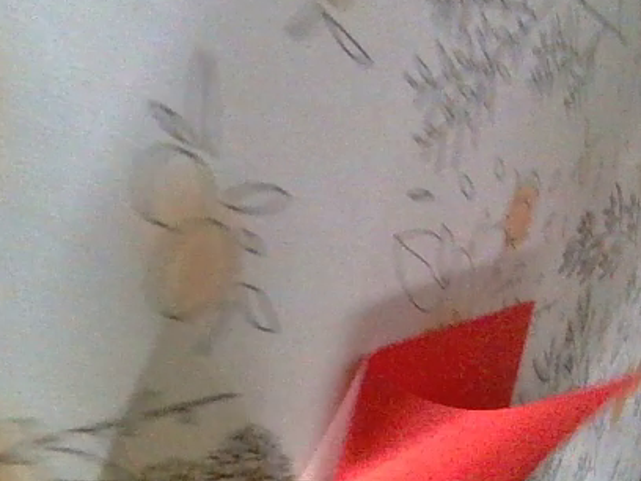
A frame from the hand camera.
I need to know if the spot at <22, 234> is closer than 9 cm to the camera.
yes

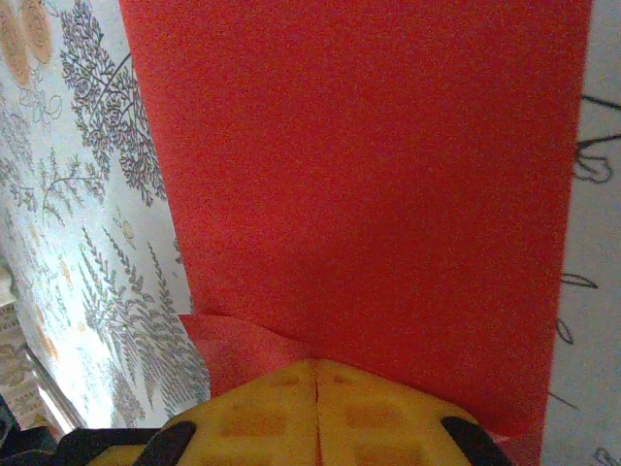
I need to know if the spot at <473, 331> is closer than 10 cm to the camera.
yes

